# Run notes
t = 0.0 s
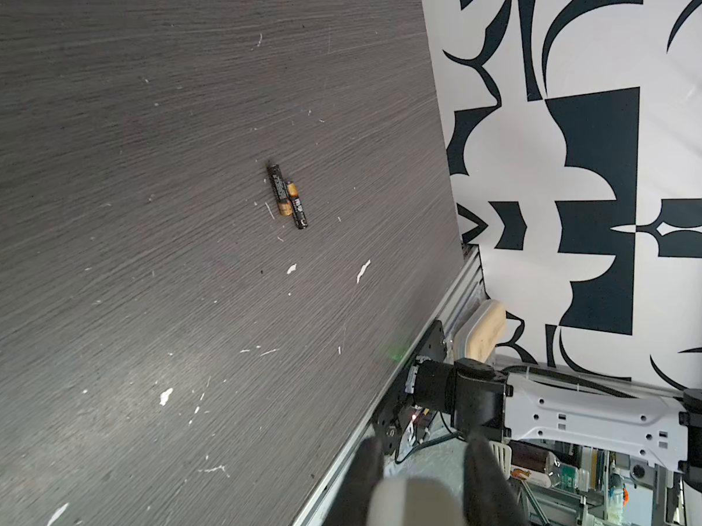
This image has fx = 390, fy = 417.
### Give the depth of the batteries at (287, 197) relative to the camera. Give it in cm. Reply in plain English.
I'd estimate 37.1 centimeters.

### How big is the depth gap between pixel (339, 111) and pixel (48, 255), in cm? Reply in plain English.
About 17.5 centimeters.

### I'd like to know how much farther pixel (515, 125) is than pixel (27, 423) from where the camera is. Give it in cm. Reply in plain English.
36.1 centimeters.

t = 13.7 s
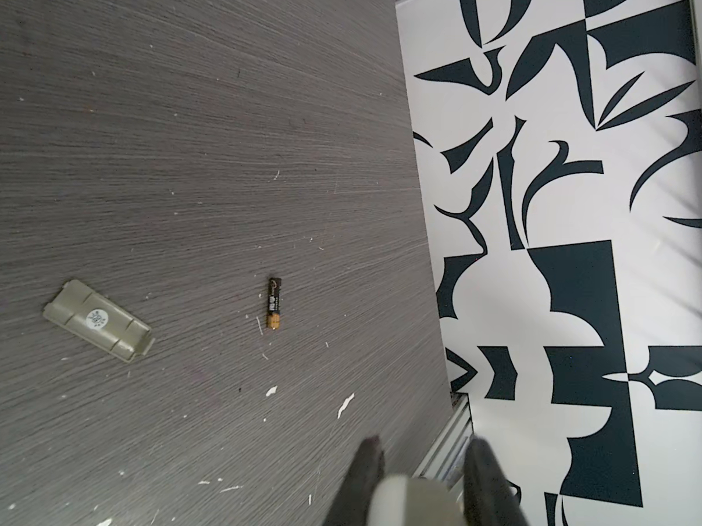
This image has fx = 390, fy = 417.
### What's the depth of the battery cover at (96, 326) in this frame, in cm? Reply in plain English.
Estimated at 27.4 centimeters.

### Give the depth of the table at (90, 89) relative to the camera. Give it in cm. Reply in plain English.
Around 28.1 centimeters.

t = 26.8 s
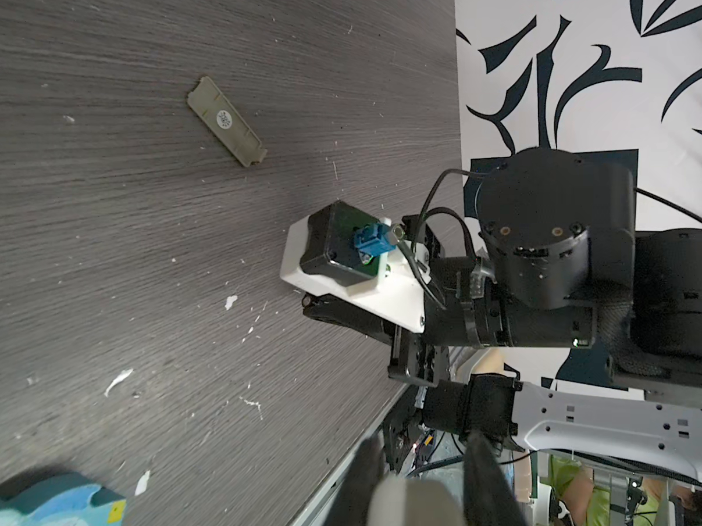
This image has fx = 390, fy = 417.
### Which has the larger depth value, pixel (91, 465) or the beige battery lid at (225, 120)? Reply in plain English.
My answer is the beige battery lid at (225, 120).

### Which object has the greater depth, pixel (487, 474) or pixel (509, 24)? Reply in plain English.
That would be pixel (509, 24).

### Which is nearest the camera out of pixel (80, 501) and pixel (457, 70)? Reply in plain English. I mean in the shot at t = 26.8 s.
Looks like pixel (80, 501).

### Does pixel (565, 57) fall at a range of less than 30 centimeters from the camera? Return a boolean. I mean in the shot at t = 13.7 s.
False

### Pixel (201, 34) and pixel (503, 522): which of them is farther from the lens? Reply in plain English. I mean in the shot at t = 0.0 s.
That's pixel (201, 34).

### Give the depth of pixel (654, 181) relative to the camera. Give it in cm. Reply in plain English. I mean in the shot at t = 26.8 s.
56.5 centimeters, roughly.

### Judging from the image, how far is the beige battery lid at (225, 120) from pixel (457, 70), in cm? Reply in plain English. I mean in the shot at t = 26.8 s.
49.9 centimeters

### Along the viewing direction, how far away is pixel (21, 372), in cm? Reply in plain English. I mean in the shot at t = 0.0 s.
25.0 centimeters.

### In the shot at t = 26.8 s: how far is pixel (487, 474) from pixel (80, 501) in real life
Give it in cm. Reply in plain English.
Straight line: 21.1 centimeters.

